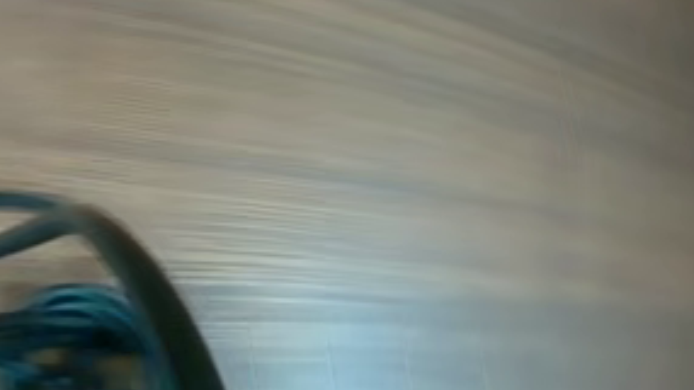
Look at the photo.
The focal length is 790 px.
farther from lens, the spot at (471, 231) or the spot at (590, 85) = The spot at (590, 85).
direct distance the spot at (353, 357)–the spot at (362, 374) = 1.1 cm.
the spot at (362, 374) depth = 37.9 cm.
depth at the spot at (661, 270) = 56.2 cm.
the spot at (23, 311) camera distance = 27.5 cm.
